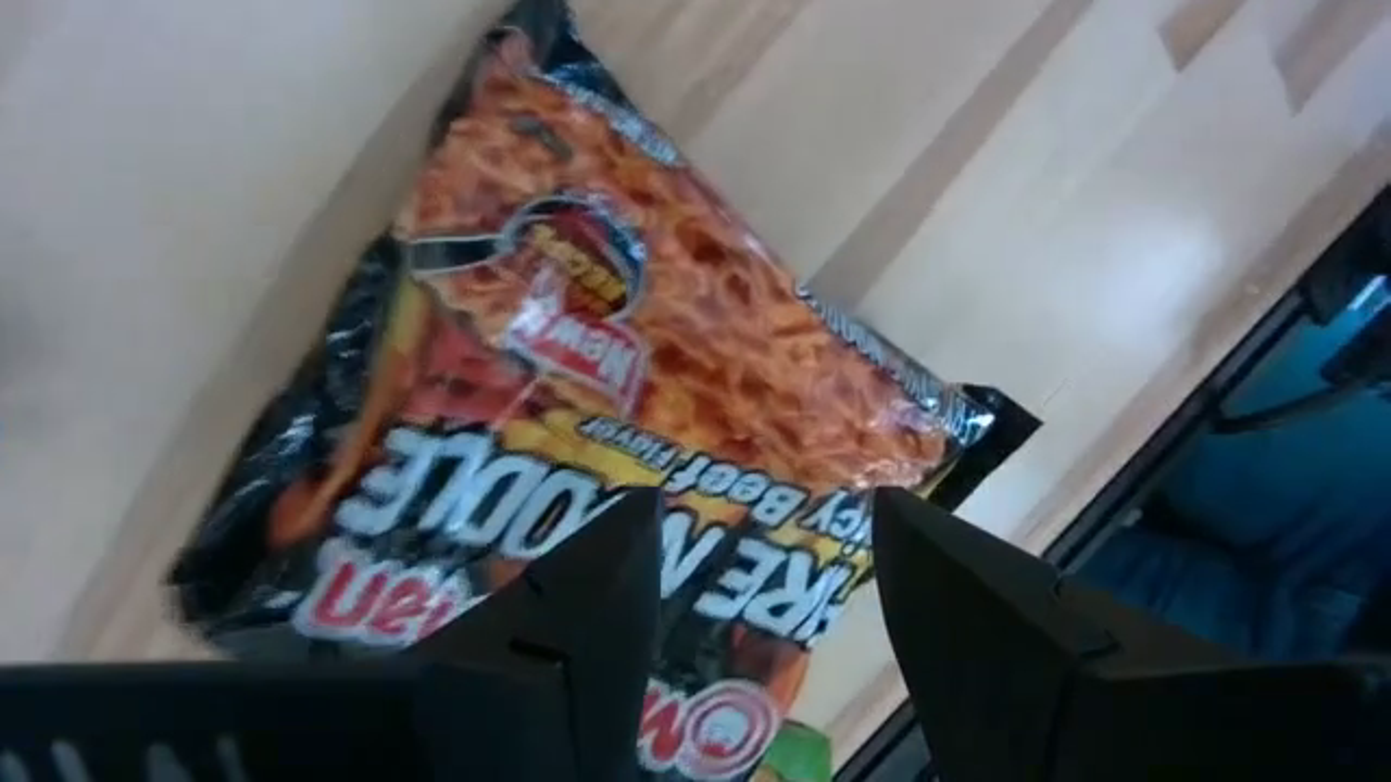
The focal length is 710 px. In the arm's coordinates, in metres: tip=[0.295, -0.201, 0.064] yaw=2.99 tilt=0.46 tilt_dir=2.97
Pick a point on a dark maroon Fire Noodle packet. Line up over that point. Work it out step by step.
Dark maroon Fire Noodle packet: pixel (587, 370)
Where the gripper would land: (694, 455)
Gap right in the image ~ -0.018 m
Gap up in the image ~ 0.018 m
Image right, in the arm's axes = (cos(yaw), sin(yaw)) = (cos(2.99), sin(2.99)) = (-0.989, 0.151)
Image up, in the arm's axes = (-sin(yaw), cos(yaw)) = (-0.151, -0.989)
Move = gap right * image right + gap up * image up = -0.018 * (-0.989, 0.151) + 0.018 * (-0.151, -0.989) = (0.015, -0.021) m
Goal = tip + move = (0.295, -0.201) + (0.015, -0.021) = (0.310, -0.222) m
Distance to move = sqrt(0.015**2 + (-0.021)**2) = 0.026 m
Lined up to begin with (within 0.02 m)? 0.026 >= 0.02, so no
